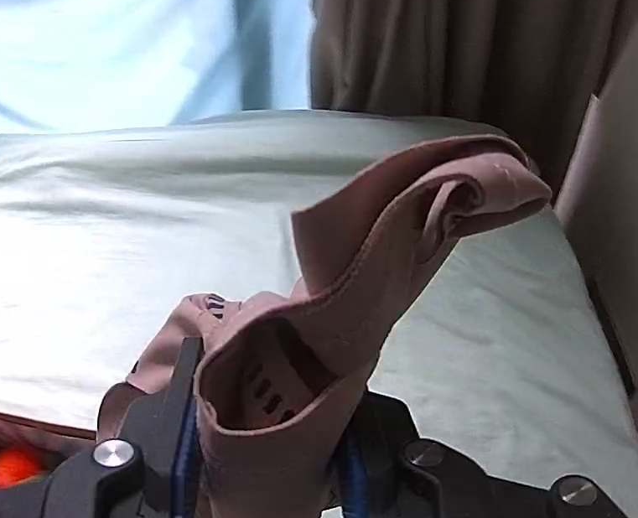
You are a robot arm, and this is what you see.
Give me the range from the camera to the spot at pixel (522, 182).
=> 9.0 centimeters
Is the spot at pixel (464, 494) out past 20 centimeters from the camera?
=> No
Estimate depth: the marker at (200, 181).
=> No marker in view, so I can't say.
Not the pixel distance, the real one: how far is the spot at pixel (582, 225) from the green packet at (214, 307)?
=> I can't see the green packet here.
